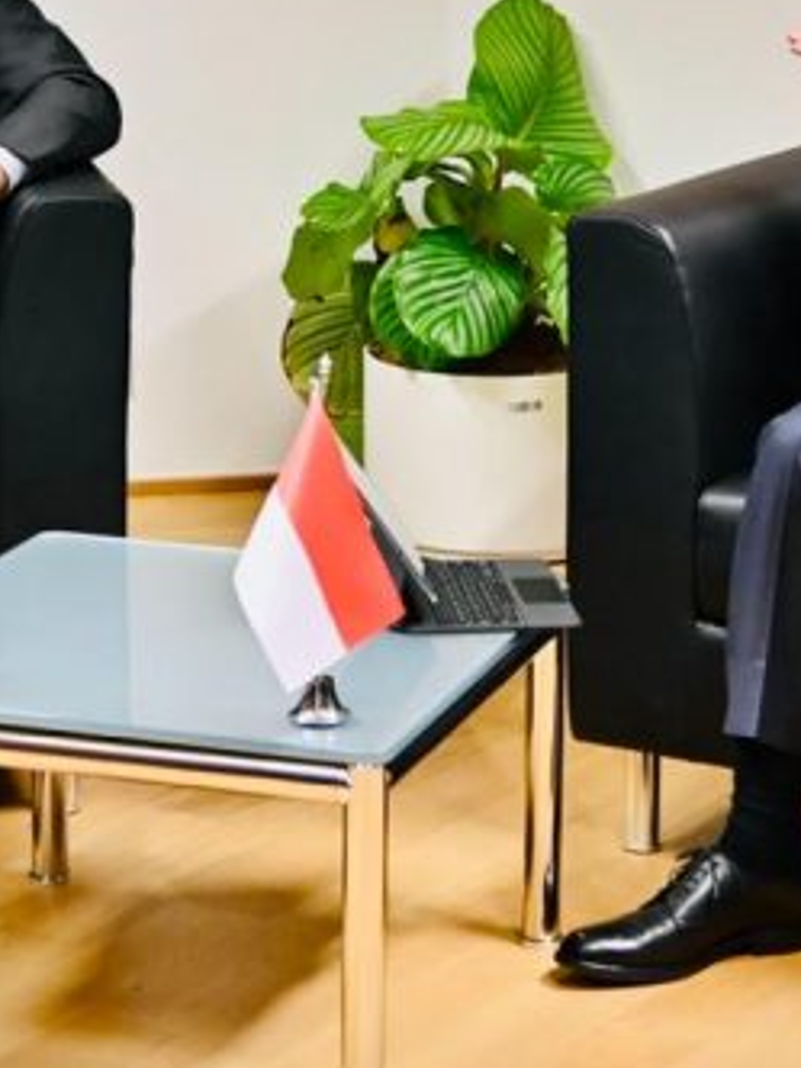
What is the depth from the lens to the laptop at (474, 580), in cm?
318.6
